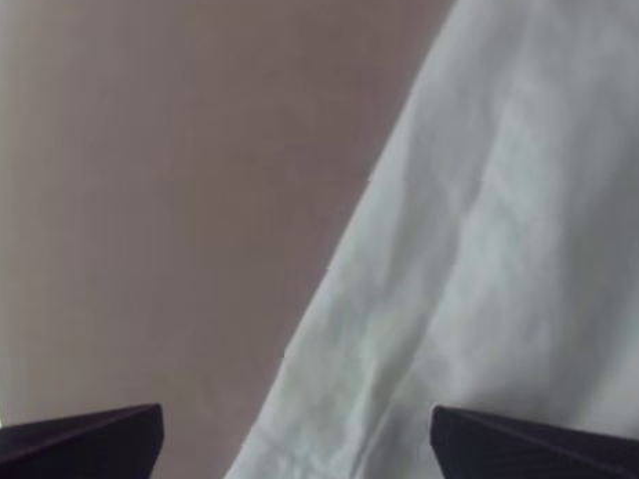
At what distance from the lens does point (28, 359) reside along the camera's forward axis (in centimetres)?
18.1

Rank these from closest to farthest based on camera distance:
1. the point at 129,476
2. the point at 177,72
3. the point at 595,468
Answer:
the point at 595,468, the point at 129,476, the point at 177,72

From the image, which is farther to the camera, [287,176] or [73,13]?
[73,13]

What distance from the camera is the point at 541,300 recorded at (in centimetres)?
13.2

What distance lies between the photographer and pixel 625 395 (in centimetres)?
12.2

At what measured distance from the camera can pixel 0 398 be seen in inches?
7.31

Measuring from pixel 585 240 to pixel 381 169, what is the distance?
6.7 cm

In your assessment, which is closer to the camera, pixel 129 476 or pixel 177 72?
pixel 129 476

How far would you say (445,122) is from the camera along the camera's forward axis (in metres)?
0.142

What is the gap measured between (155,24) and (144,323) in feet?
0.392

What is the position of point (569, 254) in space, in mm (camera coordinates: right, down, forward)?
(76, 3, 130)

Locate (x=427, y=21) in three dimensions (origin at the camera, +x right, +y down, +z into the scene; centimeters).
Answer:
(3.6, -7.3, 14.5)

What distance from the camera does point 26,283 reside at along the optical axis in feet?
0.598

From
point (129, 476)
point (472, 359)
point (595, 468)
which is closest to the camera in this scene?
point (595, 468)

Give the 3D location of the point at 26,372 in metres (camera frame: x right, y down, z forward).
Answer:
(-0.133, 0.057, 0.181)

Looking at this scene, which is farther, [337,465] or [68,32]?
[68,32]

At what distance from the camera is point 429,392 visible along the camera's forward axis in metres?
0.138

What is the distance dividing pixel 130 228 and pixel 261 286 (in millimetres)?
57

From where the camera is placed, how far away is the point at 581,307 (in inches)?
5.05

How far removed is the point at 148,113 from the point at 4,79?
10.5cm

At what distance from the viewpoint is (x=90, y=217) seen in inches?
6.84

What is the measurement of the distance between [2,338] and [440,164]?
0.204 meters

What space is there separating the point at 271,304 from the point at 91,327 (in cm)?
7.8
